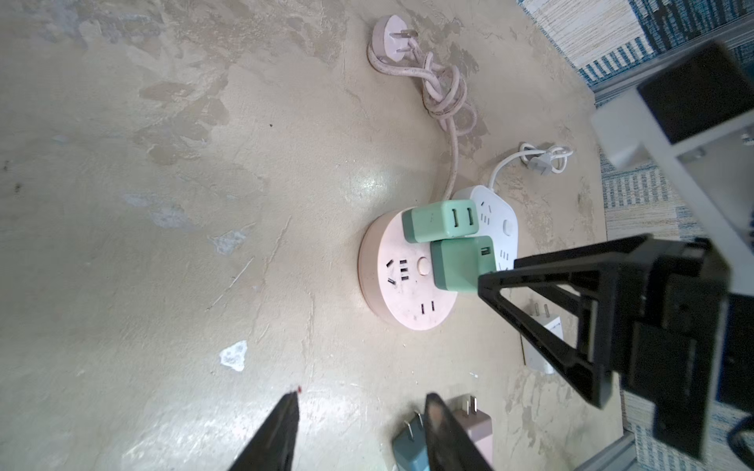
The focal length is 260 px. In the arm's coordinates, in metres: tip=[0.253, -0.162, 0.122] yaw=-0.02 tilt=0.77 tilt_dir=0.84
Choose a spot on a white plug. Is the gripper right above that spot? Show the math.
White plug: pixel (391, 33)
Where the gripper would land: (274, 317)
Error right in the image: about 0.096 m
Error up in the image: about 0.235 m
Image right, in the arm's axes = (cos(yaw), sin(yaw)) = (cos(-0.02), sin(-0.02)) = (1.000, -0.020)
Image up, in the arm's axes = (-sin(yaw), cos(yaw)) = (0.020, 1.000)
Move = error right * image right + error up * image up = 0.096 * (1.000, -0.020) + 0.235 * (0.020, 1.000) = (0.101, 0.233) m
Goal = tip + move = (0.253, -0.162) + (0.101, 0.233) = (0.354, 0.071) m
Length of the move = sqrt(0.101^2 + 0.233^2) = 0.254 m
Lined up (within 0.02 m)? 0.254 >= 0.02, so no
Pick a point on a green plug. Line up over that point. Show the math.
Green plug: pixel (462, 257)
Where the gripper would land: (274, 317)
Error right in the image: about 0.128 m
Error up in the image: about 0.039 m
Image right, in the arm's axes = (cos(yaw), sin(yaw)) = (cos(-0.02), sin(-0.02)) = (1.000, -0.020)
Image up, in the arm's axes = (-sin(yaw), cos(yaw)) = (0.020, 1.000)
Move = error right * image right + error up * image up = 0.128 * (1.000, -0.020) + 0.039 * (0.020, 1.000) = (0.129, 0.036) m
Goal = tip + move = (0.253, -0.162) + (0.129, 0.036) = (0.382, -0.126) m
Length of the move = sqrt(0.129^2 + 0.036^2) = 0.134 m
Lined up before moving (within 0.02 m)? 0.134 >= 0.02, so no
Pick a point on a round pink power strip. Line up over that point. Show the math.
Round pink power strip: pixel (404, 298)
Where the gripper would land: (274, 317)
Error right in the image: about 0.096 m
Error up in the image: about 0.008 m
Image right, in the arm's axes = (cos(yaw), sin(yaw)) = (cos(-0.02), sin(-0.02)) = (1.000, -0.020)
Image up, in the arm's axes = (-sin(yaw), cos(yaw)) = (0.020, 1.000)
Move = error right * image right + error up * image up = 0.096 * (1.000, -0.020) + 0.008 * (0.020, 1.000) = (0.096, 0.006) m
Goal = tip + move = (0.253, -0.162) + (0.096, 0.006) = (0.349, -0.156) m
Length of the move = sqrt(0.096^2 + 0.006^2) = 0.096 m
Lined up before moving (within 0.02 m)? 0.096 >= 0.02, so no
